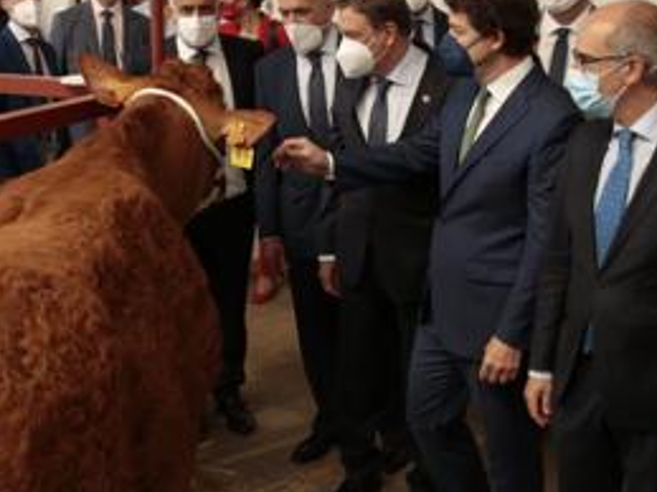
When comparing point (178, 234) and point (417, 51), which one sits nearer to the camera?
point (178, 234)

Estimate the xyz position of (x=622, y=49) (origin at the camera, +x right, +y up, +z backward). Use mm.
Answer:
(678, 454, -2494)

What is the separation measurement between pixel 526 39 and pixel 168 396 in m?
1.45

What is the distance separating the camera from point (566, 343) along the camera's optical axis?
2711mm

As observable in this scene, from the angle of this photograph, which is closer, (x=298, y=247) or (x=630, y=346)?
(x=630, y=346)

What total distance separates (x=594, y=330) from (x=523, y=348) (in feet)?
1.23

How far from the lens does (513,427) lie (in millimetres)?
3105

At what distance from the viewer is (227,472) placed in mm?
4067

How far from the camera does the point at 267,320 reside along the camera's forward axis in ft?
19.1

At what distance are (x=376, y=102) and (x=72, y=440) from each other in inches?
81.5

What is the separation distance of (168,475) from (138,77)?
1309 millimetres

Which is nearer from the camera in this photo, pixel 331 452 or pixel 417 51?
pixel 417 51

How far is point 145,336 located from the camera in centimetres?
211

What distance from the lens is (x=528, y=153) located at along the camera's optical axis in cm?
292

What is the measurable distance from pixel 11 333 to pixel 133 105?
4.38ft

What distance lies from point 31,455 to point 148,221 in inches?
32.6

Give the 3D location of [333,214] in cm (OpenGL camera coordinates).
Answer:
(2, 11, -378)

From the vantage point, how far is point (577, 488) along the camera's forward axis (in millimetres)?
2787

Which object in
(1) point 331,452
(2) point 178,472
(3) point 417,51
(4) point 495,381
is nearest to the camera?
(2) point 178,472

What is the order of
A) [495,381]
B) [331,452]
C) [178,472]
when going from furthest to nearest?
[331,452] > [495,381] > [178,472]

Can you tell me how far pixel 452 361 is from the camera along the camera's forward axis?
3.22 metres

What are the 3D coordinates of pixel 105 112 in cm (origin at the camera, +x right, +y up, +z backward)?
(-68, 40, -325)

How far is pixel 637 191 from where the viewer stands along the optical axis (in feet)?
8.22
